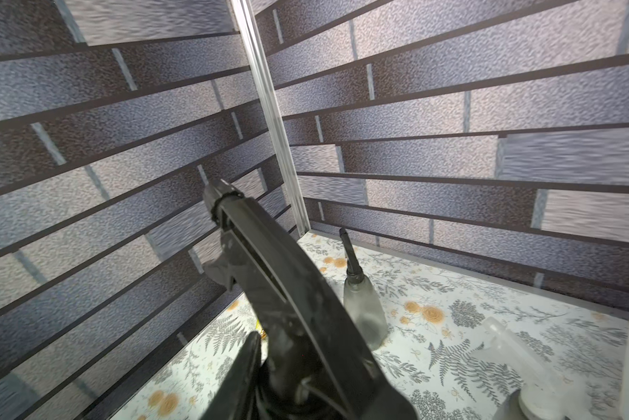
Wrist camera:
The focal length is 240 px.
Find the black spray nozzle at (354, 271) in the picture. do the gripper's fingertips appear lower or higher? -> Lower
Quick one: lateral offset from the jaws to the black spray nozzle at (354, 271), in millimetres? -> Right by 98 mm
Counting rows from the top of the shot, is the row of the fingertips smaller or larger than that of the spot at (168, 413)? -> Smaller
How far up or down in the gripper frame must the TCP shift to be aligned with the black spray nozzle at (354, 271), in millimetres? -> Down by 192 mm
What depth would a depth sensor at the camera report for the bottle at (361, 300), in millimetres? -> 433 mm
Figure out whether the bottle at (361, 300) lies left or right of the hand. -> Right
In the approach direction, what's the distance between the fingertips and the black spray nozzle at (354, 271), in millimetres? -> 266 mm
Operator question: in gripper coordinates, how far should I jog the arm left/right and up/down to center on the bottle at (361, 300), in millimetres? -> Right by 114 mm, then down by 245 mm
